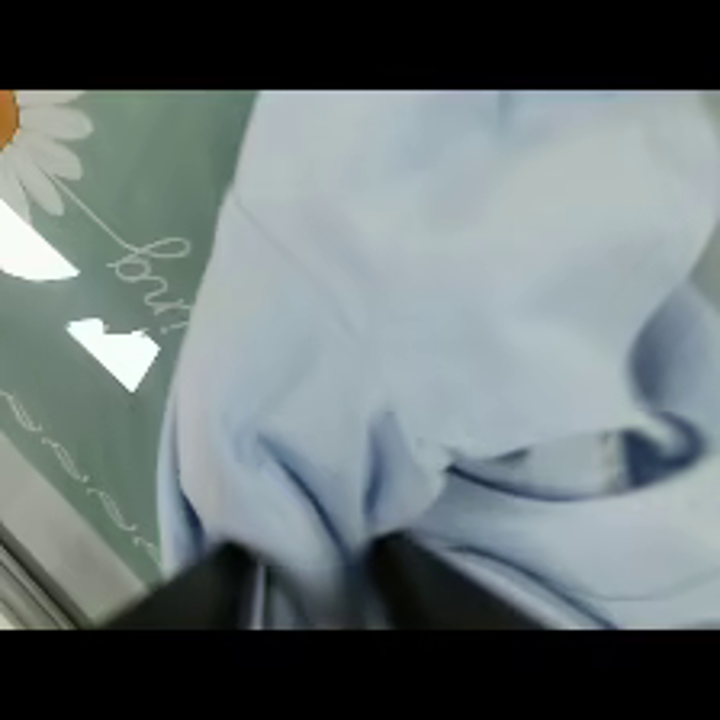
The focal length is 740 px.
[INFO] farther of the spot at pixel <400, 570> and the spot at pixel <49, 548>: the spot at pixel <49, 548>
[INFO] farther of the spot at pixel <69, 110> and the spot at pixel <94, 596>: the spot at pixel <94, 596>
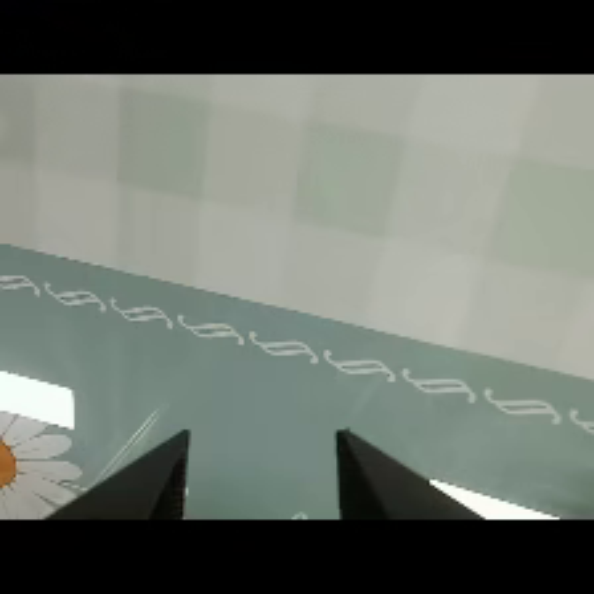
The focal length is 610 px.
[INFO] farther of the spot at pixel <351, 115> and the spot at pixel <27, 263>: the spot at pixel <27, 263>
[INFO] farther of the spot at pixel <213, 361> and the spot at pixel <404, 141>: the spot at pixel <213, 361>
